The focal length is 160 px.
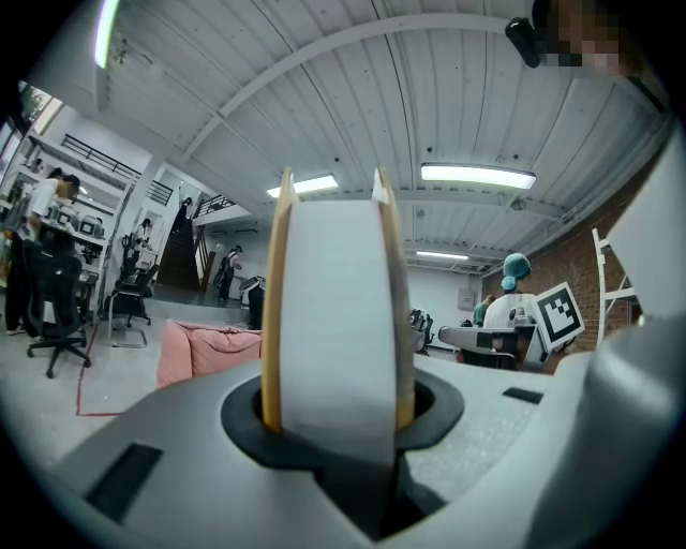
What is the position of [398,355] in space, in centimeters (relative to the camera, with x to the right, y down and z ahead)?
(2.6, 3.7, 6.4)

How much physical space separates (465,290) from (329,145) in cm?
535.8

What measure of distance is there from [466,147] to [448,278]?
4333 mm

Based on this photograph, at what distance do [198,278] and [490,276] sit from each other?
860.3cm

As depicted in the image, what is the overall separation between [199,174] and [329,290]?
11.807ft

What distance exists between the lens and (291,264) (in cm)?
7.8

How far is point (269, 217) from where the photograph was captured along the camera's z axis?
3.66 meters

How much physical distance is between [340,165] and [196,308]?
363.2 centimetres

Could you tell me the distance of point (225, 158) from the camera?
1.96m

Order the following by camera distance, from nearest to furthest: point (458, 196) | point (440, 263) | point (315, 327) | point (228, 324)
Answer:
point (315, 327)
point (458, 196)
point (228, 324)
point (440, 263)

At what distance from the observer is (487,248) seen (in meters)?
3.14

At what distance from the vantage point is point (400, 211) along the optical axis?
278.5 centimetres

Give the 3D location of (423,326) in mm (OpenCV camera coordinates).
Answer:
(1380, 905, 2395)

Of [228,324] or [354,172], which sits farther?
[228,324]

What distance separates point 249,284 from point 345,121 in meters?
2.94

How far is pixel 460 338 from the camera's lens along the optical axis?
0.569 feet

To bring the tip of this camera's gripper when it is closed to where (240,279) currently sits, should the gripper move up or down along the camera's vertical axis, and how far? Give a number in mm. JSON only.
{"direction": "down", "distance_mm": 184}

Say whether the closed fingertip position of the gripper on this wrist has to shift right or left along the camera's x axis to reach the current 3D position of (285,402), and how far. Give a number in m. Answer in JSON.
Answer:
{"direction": "left", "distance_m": 0.031}

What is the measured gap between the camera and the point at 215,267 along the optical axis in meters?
4.13

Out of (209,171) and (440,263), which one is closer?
(209,171)

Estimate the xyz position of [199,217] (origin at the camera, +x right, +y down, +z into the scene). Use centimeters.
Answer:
(-481.9, -187.2, 444.7)

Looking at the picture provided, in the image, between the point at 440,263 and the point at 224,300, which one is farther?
the point at 440,263

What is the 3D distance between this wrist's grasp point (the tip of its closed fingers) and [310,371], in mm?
53

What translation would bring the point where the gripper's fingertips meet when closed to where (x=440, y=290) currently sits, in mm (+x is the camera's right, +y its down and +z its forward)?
(3191, 550, 4544)

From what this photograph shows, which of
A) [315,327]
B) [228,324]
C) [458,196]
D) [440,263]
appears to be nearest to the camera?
[315,327]

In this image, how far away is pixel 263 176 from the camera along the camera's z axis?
2423mm

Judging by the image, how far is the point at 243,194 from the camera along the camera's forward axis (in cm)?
297.7
